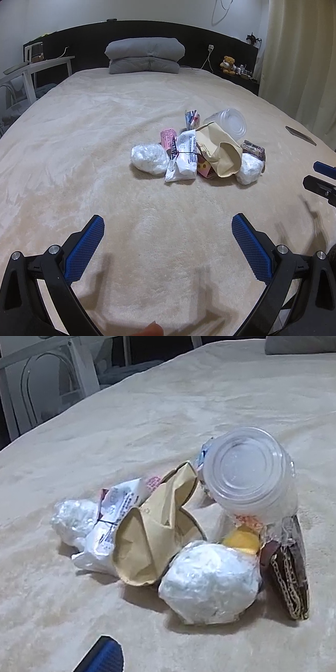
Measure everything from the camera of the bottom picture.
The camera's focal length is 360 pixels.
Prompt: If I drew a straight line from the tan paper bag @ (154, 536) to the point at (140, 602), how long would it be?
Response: The actual distance between the tan paper bag @ (154, 536) and the point at (140, 602) is close to 5.7 cm.

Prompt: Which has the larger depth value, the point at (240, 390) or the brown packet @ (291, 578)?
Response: From the camera's viewpoint, the farther of the point at (240, 390) and the brown packet @ (291, 578) is the point at (240, 390).

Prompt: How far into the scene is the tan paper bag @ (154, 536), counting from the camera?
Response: From where the picture was taken, the tan paper bag @ (154, 536) is about 22.4 cm away.

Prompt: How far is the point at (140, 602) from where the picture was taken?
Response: Relative to the camera, the point at (140, 602) sits at a depth of 25.1 cm.

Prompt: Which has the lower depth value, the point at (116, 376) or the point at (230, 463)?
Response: The nearer to the camera, of the point at (116, 376) and the point at (230, 463), is the point at (230, 463).

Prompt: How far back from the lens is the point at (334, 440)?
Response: The range from the camera to the point at (334, 440) is 41.2 cm.

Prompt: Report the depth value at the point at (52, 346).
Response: Relative to the camera, the point at (52, 346) sits at a depth of 117.7 cm.

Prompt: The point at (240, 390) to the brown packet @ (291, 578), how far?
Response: Measured in 3D, the distance from the point at (240, 390) to the brown packet @ (291, 578) is 63.0 cm.

